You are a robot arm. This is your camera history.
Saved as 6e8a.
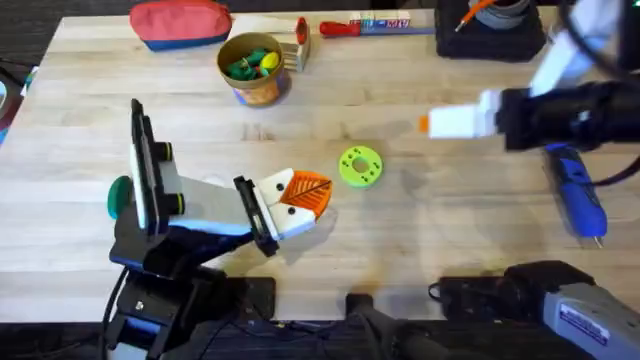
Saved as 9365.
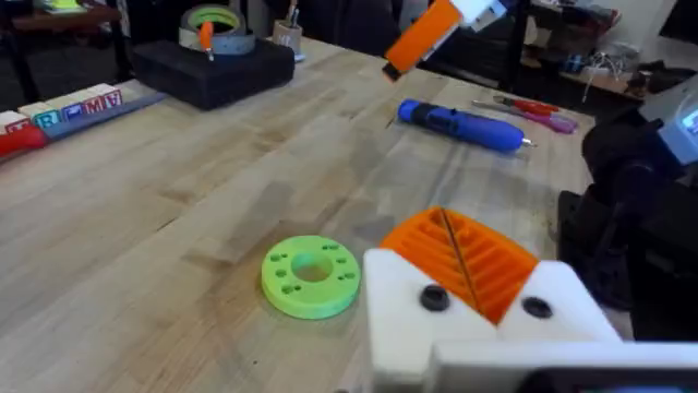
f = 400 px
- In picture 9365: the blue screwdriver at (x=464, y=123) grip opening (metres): 0.046
